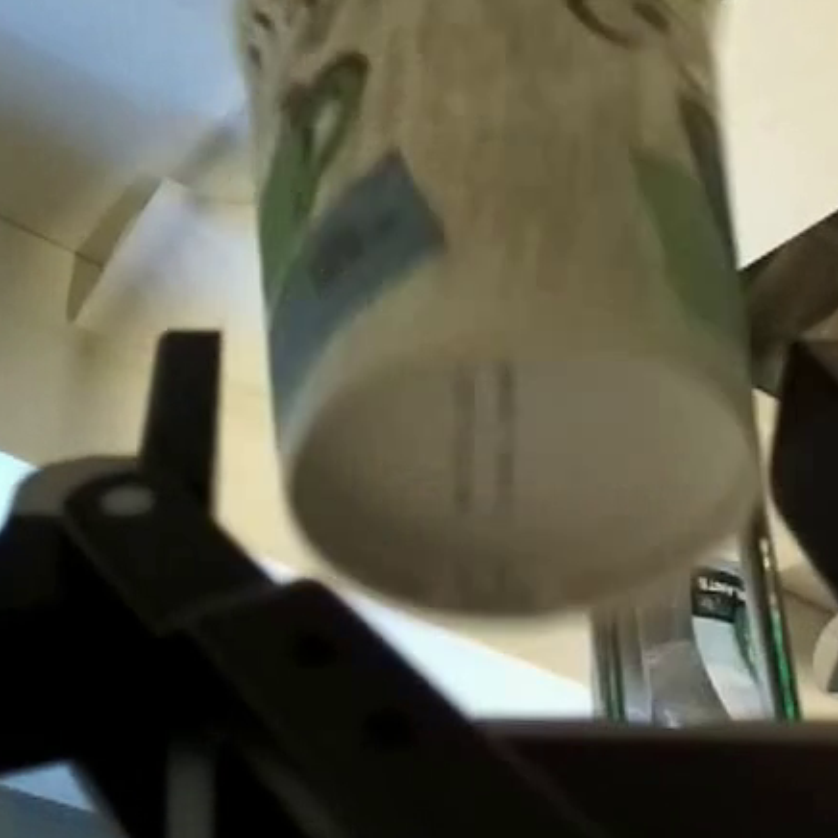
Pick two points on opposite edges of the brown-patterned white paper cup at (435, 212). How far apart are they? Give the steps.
Physical span: about 6.3 cm
Edge pixels: (260, 225), (724, 192)
Apparent span = sqrt((724 - 260)^2 + (225 - 192)^2) = 465 px
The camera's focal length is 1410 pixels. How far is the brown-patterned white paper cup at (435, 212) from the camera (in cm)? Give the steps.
Depth = focal length * physical span / apparent span = 1410 * 6.3 / 465 = 19.1 cm
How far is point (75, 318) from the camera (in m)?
0.555
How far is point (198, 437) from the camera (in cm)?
13.5
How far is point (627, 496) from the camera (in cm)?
17.4
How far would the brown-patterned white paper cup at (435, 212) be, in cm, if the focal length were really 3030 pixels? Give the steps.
Depth = focal length * physical span / apparent span = 3030 * 6.3 / 465 = 41.1 cm
